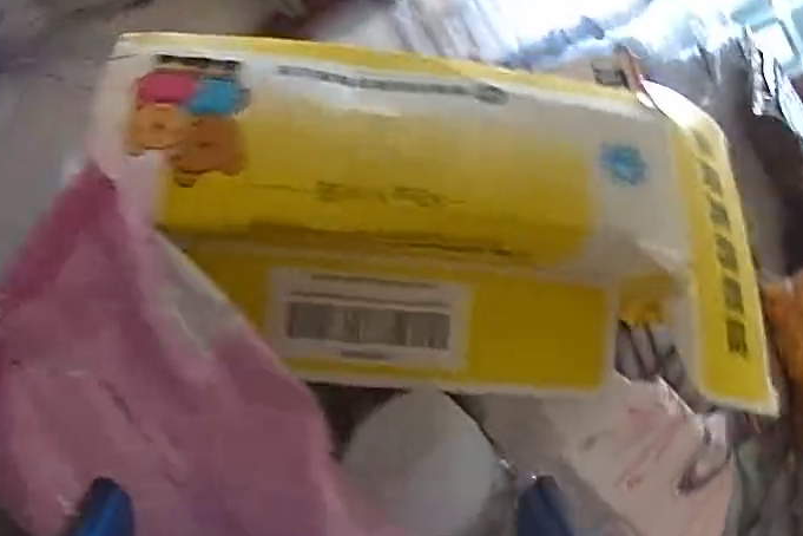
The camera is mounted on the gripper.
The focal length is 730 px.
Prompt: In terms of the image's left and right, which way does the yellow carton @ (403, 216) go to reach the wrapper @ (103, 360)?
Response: left

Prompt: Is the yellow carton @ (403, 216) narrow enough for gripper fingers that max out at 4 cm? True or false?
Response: false

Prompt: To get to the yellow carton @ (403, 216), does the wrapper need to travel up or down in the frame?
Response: up

